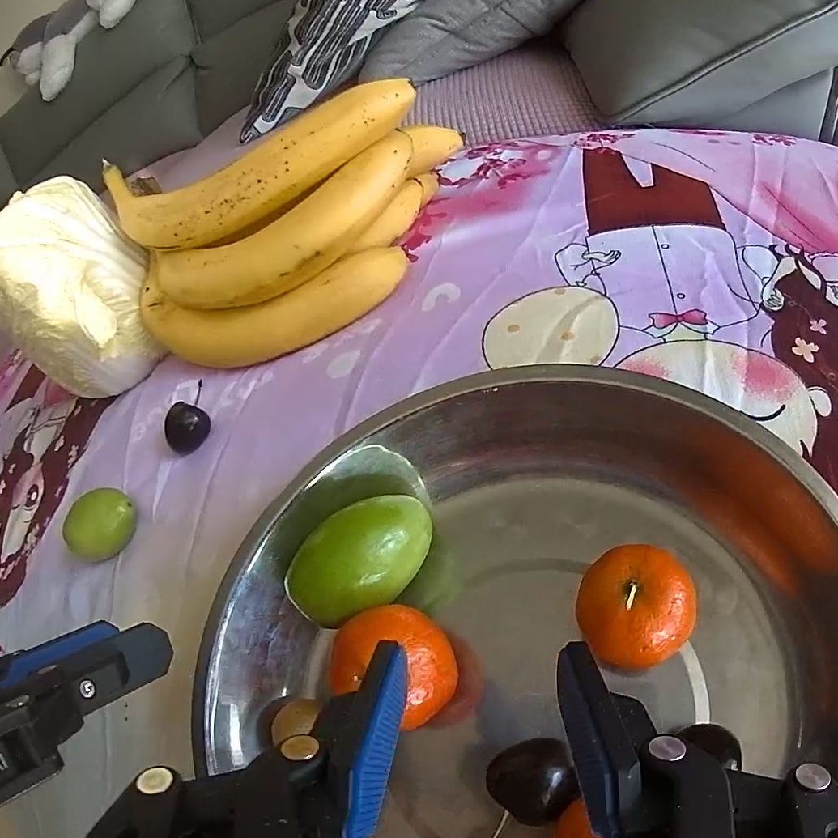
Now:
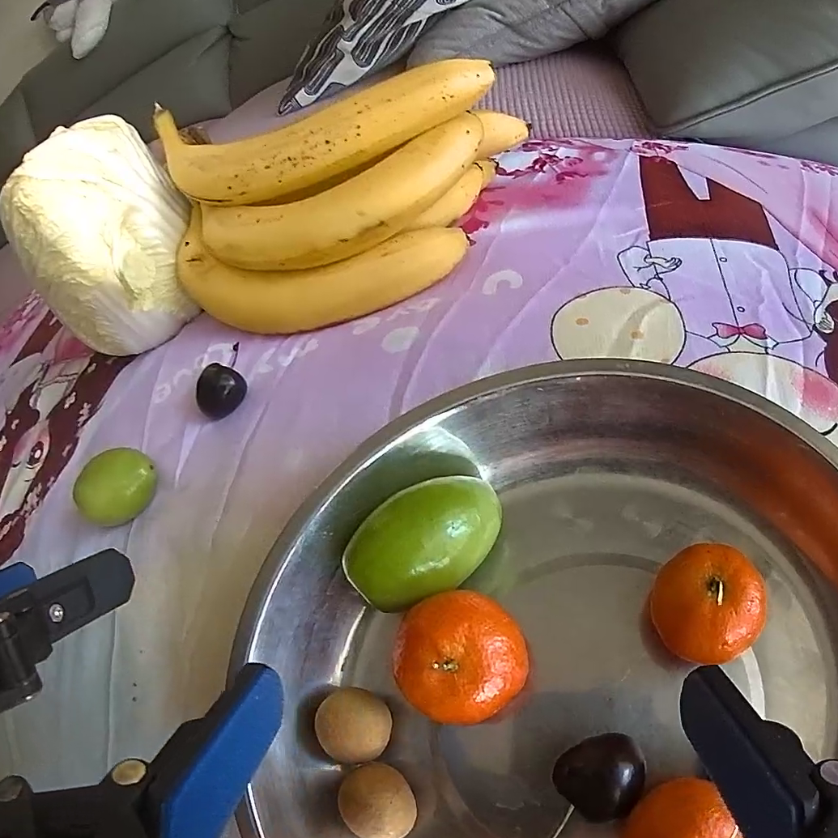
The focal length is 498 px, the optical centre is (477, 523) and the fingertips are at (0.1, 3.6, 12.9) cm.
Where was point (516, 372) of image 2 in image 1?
[439, 388]
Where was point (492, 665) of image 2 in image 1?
[413, 675]
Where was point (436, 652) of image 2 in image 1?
[358, 666]
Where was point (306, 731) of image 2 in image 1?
[266, 743]
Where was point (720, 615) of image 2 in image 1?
[636, 619]
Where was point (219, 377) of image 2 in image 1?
[184, 415]
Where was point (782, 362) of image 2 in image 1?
[723, 346]
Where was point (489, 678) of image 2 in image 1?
[411, 688]
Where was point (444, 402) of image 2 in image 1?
[371, 425]
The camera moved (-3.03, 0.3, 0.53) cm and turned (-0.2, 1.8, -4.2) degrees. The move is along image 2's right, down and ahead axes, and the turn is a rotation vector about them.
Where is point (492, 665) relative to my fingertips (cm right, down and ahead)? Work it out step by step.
Same point in image 1: (413, 675)
Lens distortion: small
Without the rotation = (413, 675) rotated by (0.2, -1.8, 4.2) degrees = (386, 668)
Parallax in x = 386 - 492 = -106 px
Pixels from centre = 386 - 477 = -91 px
Depth = (focal length * move right - pixels from centre * move ahead) / parallax = (498 * (-3.03) - (-91) * 0.53) / (-106) = (-1508.94 - (-48.23)) / (-106) = -1460.71 / (-106) = 13.8 cm
Right of the camera = (x - centre x) * depth / focal length = (492 - 477) * 13.8 / 498 = 0.4 cm
Down from the camera = (y - centre y) * depth / focal length = (665 - 523) * 13.8 / 498 = 3.9 cm
Offset = (right, down, depth) - fingertips = (0.4, 3.9, 13.8) - (0.1, 3.6, 12.9) = (0.3, 0.3, 0.9) cm
Between the fingers? maybe
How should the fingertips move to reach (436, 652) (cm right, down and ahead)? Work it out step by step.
Same point in image 1: (358, 666)
Lens distortion: small
Without the rotation = (358, 666) rotated by (0.2, -1.8, 4.2) degrees = (331, 656)
Parallax in x = 331 - 436 = -105 px
Pixels from centre = 331 - 477 = -146 px
Depth = (focal length * move right - pixels from centre * move ahead) / parallax = (498 * (-3.03) - (-146) * 0.53) / (-105) = (-1508.94 - (-77.38)) / (-105) = -1431.56 / (-105) = 13.6 cm
Right of the camera = (x - centre x) * depth / focal length = (436 - 477) * 13.6 / 498 = -1.1 cm
Down from the camera = (y - centre y) * depth / focal length = (652 - 523) * 13.6 / 498 = 3.5 cm
Offset = (right, down, depth) - fingertips = (-1.1, 3.5, 13.6) - (0.1, 3.6, 12.9) = (-1.2, -0.1, 0.7) cm
Between the fingers? maybe
